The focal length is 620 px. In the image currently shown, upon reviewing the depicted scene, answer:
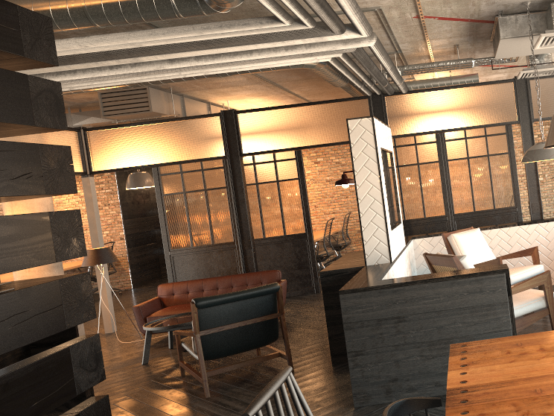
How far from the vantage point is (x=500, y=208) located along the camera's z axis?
8.96m

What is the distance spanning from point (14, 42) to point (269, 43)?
5.77ft

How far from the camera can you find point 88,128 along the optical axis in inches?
371

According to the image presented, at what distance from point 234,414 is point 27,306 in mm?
1669

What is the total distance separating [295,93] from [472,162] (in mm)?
2988

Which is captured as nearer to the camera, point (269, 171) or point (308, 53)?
point (308, 53)

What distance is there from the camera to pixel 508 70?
934cm

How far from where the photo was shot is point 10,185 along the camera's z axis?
3.87 m

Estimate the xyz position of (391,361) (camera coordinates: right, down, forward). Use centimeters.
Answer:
(76, 106, 429)

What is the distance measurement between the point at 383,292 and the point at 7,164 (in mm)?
2217

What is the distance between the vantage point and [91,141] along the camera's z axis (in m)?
9.48

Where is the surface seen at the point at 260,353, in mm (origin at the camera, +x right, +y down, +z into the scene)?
(-130, 1442, 6593)

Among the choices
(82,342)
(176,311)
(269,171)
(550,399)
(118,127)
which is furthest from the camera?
(269,171)

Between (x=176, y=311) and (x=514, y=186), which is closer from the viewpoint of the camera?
(x=176, y=311)

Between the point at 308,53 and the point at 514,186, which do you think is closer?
the point at 308,53

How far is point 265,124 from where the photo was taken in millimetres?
8826

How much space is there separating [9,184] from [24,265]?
16.9 inches

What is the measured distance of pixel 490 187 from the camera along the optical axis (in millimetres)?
9002

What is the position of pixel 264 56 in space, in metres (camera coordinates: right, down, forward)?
(-0.09, -1.28, 5.57)

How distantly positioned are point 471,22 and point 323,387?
12.9 ft

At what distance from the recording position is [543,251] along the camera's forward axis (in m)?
7.14

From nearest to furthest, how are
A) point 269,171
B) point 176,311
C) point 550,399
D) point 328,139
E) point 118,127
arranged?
point 550,399 → point 176,311 → point 328,139 → point 118,127 → point 269,171

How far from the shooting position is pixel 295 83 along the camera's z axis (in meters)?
9.23
